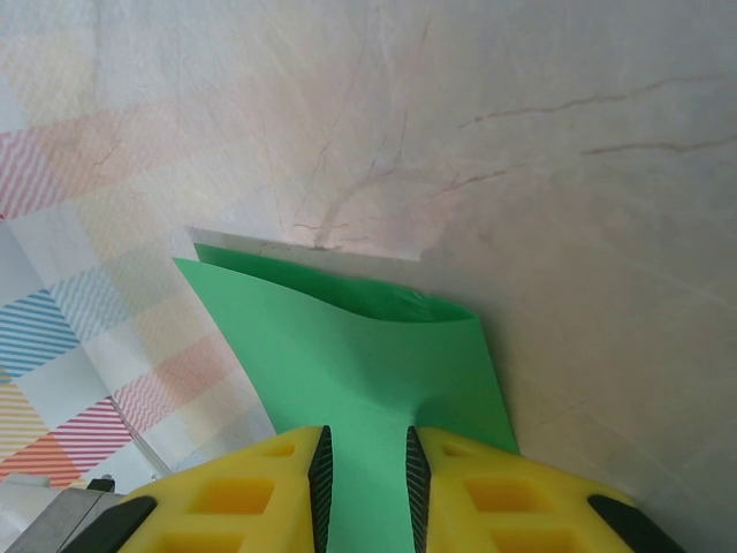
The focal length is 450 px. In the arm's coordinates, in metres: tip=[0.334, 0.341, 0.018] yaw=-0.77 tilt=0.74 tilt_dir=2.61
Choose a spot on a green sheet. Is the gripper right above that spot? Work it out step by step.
Green sheet: pixel (369, 357)
Where the gripper would land: (392, 426)
Error right in the picture ~ -0.005 m
Error up in the picture ~ 0.018 m
Picture right, in the arm's axes = (cos(yaw), sin(yaw)) = (cos(-0.77), sin(-0.77)) = (0.718, -0.696)
Picture up, in the arm's axes = (-sin(yaw), cos(yaw)) = (0.696, 0.718)
Move = error right * picture right + error up * picture up = -0.005 * (0.718, -0.696) + 0.018 * (0.696, 0.718) = (0.009, 0.016) m
Goal = tip + move = (0.334, 0.341) + (0.009, 0.016) = (0.343, 0.357) m
Distance to move = sqrt(0.009**2 + 0.016**2) = 0.018 m
Lined up (within 0.02 m)? 0.018 < 0.02, so yes
